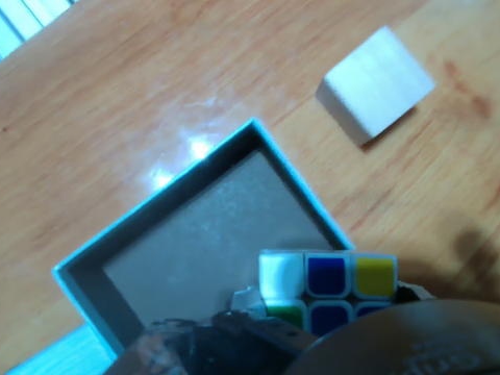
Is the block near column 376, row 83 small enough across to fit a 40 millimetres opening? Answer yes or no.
no
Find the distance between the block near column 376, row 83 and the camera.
In camera coordinates, the block near column 376, row 83 has a depth of 11.5 inches.
